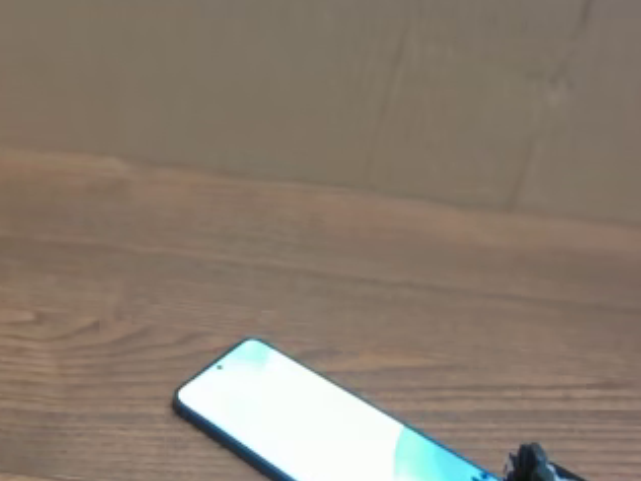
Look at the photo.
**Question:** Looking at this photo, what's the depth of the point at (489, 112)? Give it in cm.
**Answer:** ~63.5 cm.

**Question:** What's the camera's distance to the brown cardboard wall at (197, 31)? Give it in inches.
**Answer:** ~22.0 in.

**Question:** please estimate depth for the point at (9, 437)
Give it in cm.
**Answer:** ~28.9 cm.

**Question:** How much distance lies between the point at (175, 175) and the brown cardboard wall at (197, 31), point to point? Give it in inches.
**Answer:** ~4.9 in.

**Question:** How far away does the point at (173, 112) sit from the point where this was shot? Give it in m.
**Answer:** ~0.586 m.

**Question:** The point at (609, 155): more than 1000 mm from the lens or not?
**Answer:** No.

